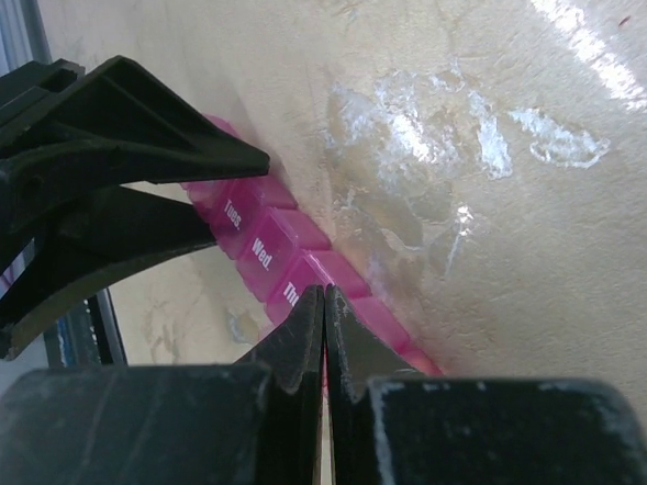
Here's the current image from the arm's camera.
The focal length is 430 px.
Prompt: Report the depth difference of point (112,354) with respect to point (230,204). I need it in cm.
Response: Point (112,354) sits 15.2 cm further back.

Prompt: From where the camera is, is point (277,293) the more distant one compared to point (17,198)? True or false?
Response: true

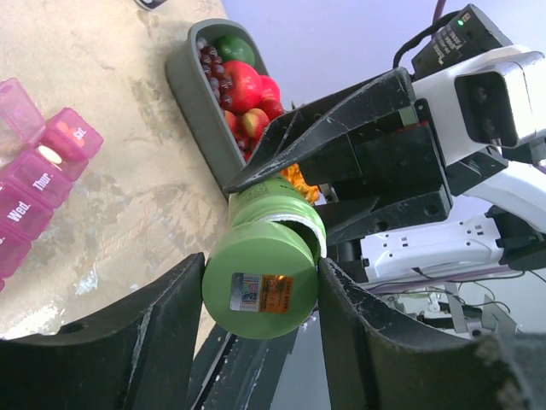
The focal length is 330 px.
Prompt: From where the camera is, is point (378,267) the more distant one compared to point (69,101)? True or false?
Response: true

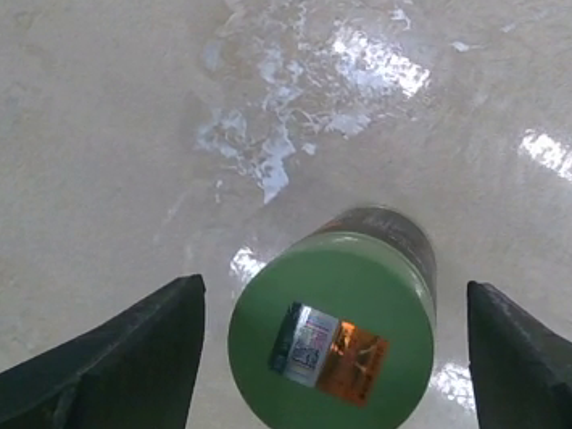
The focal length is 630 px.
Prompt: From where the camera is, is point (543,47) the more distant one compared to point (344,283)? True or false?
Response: true

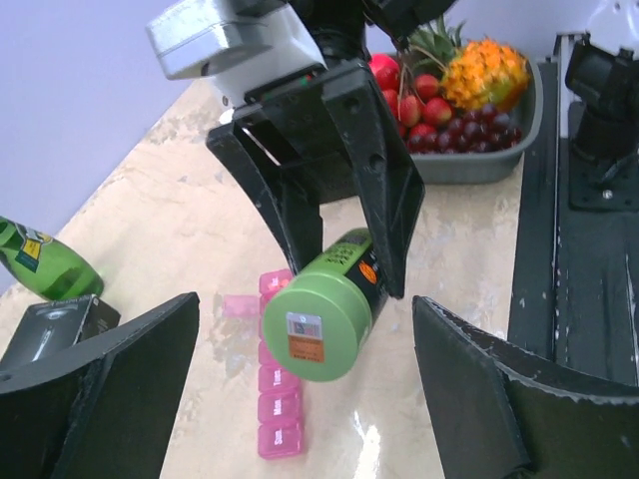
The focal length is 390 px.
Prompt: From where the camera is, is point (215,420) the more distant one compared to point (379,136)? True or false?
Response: true

